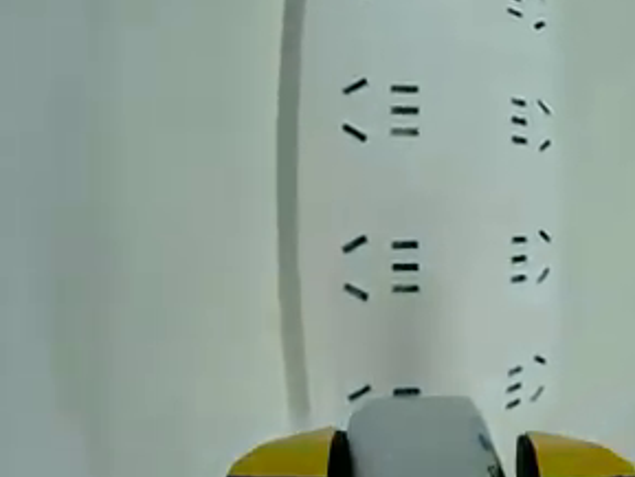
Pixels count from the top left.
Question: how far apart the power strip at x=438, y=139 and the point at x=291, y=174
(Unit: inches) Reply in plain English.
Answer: They're about 1.9 inches apart.

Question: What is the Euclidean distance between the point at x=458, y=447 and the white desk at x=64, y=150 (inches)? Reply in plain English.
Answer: 5.8 inches or so.

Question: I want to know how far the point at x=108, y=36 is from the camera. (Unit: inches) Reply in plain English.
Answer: 5.4 inches from the camera.

